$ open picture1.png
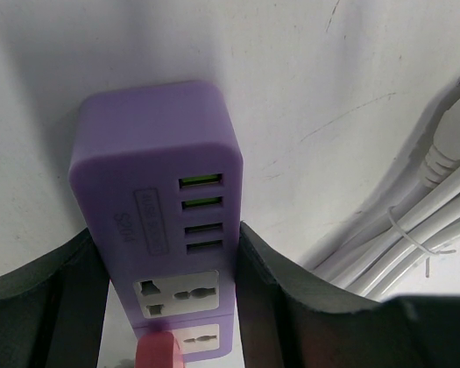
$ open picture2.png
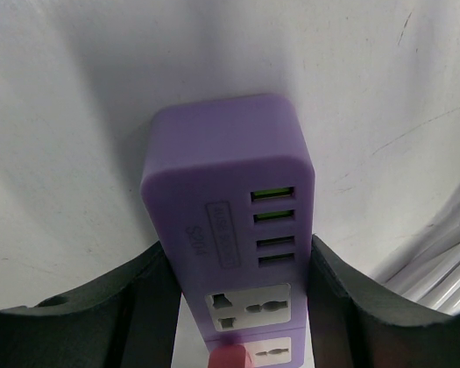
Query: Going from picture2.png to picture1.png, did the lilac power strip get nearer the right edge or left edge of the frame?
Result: left edge
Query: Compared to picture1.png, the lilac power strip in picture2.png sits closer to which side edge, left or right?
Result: right
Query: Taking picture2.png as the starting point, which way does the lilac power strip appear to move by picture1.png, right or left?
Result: left
